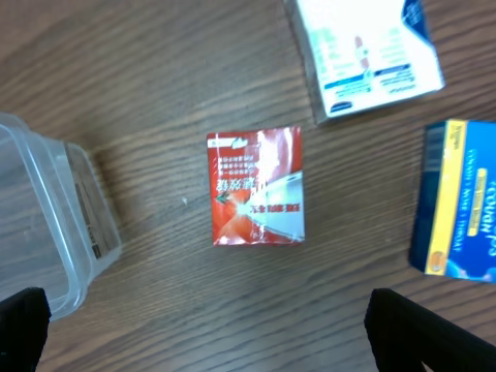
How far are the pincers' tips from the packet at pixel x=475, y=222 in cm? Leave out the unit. 23.6
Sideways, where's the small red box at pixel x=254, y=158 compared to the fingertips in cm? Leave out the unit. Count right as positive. +3.8
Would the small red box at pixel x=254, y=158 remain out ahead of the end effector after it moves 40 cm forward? No.
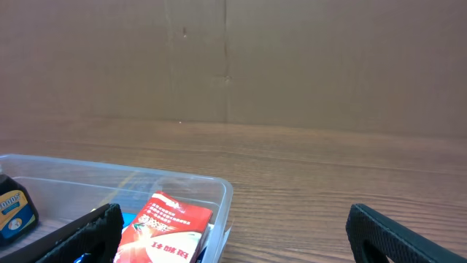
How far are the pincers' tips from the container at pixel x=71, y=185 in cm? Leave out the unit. 30.5
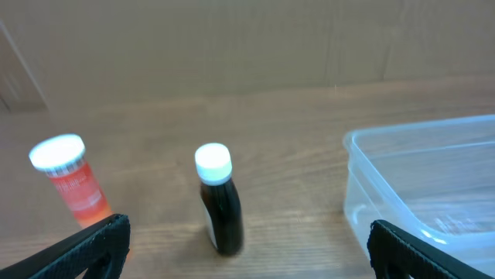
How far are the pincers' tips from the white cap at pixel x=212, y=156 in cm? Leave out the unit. 12.1
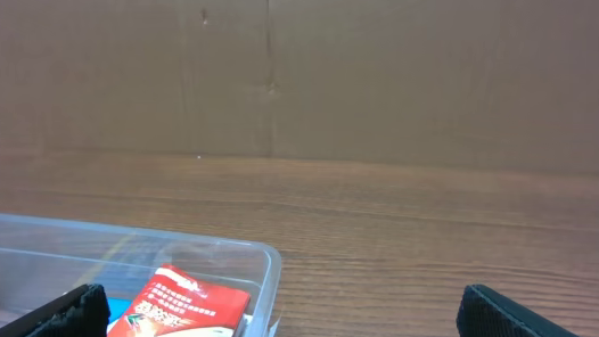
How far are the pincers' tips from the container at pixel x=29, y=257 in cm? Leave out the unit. 30.7
